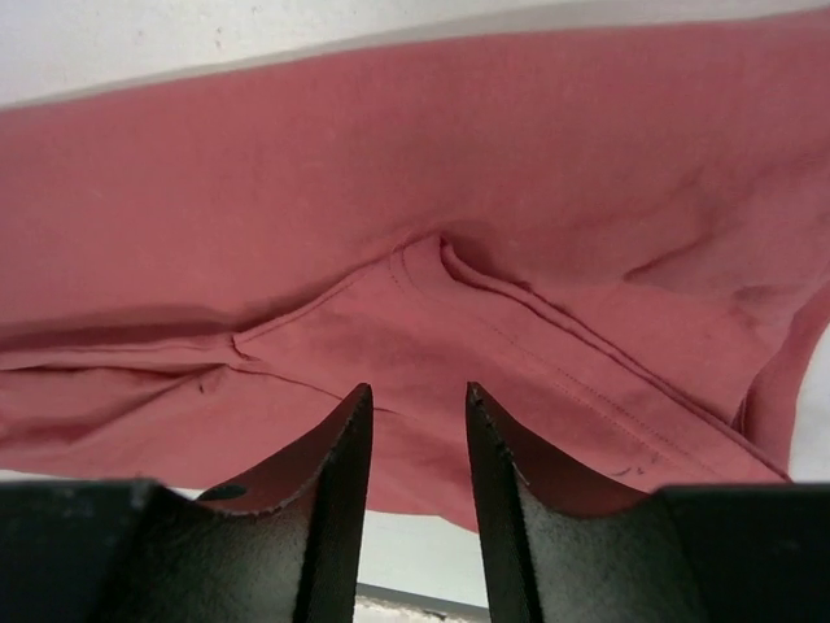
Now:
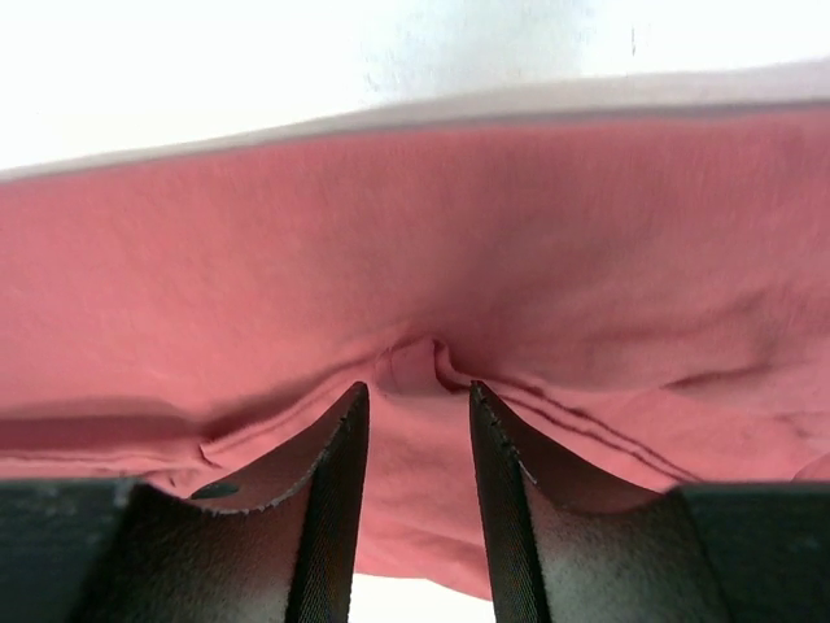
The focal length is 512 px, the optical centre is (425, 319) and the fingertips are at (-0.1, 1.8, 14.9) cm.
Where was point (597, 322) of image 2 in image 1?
[574, 210]
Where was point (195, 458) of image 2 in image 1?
[227, 347]
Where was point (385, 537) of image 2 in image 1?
[387, 457]
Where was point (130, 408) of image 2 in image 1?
[175, 313]
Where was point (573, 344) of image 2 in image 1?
[555, 233]
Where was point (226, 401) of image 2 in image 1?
[257, 303]
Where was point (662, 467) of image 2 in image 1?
[635, 369]
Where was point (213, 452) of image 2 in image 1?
[243, 340]
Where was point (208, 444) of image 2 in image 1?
[239, 334]
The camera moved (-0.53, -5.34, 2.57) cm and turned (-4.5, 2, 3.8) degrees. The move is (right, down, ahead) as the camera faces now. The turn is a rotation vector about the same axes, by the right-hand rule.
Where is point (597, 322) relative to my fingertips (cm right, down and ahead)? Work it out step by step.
Match in image 1: (574, 210)
Lens distortion: small
With the camera's turn undone = (574, 210) rotated by (4.5, -2, -3.8) degrees = (549, 159)
Disparity in y = 159 - 322 = -163 px
Pixels from centre = 159 - 319 = -160 px
Depth = (focal length * move down - pixels from centre * move ahead) / disparity = (512 * (-5.34) - (-160) * 2.57) / (-163) = (-2734.08 - (-411.2)) / (-163) = -2322.88 / (-163) = 14.3 cm
Right of the camera = (x - centre x) * depth / focal length = (597 - 425) * 14.3 / 512 = 4.8 cm
Down from the camera = (y - centre y) * depth / focal length = (322 - 319) * 14.3 / 512 = 0.1 cm
Offset = (right, down, depth) - fingertips = (4.8, 0.1, 14.3) - (-0.1, 1.8, 14.9) = (4.9, -1.7, -0.6) cm
Would closing now pinch that exact spot? maybe
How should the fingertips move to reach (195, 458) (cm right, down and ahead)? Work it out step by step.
Match in image 1: (227, 347)
Lens distortion: small
With the camera's turn undone = (227, 347) rotated by (4.5, -2, -3.8) degrees = (208, 321)
Disparity in y = 321 - 458 = -137 px
Pixels from centre = 321 - 319 = 2 px
Depth = (focal length * move down - pixels from centre * move ahead) / disparity = (512 * (-5.34) - 2 * 2.57) / (-137) = (-2734.08 - 5.14) / (-137) = -2739.22 / (-137) = 20.0 cm
Right of the camera = (x - centre x) * depth / focal length = (195 - 425) * 20.0 / 512 = -9.0 cm
Down from the camera = (y - centre y) * depth / focal length = (458 - 319) * 20.0 / 512 = 5.4 cm
Offset = (right, down, depth) - fingertips = (-9.0, 5.4, 20.0) - (-0.1, 1.8, 14.9) = (-8.9, 3.6, 5.1) cm
Would closing now pinch that exact spot? no
